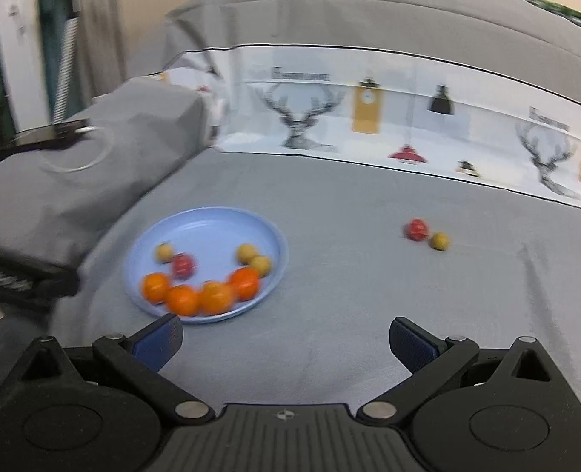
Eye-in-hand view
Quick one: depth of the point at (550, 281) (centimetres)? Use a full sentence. The camera sees the point at (550, 281) at a depth of 34.6 cm.
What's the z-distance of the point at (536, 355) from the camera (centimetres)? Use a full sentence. The point at (536, 355) is at a depth of 6.8 cm.
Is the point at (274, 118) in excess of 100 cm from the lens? No.
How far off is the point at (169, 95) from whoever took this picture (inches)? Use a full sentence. From where the picture was taken, the point at (169, 95) is about 20.6 in away.
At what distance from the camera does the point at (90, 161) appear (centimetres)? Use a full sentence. The distance between the lens and the point at (90, 161) is 36.0 cm.
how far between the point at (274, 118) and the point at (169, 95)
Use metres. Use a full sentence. Taking depth into account, the point at (274, 118) and the point at (169, 95) are 0.264 m apart.
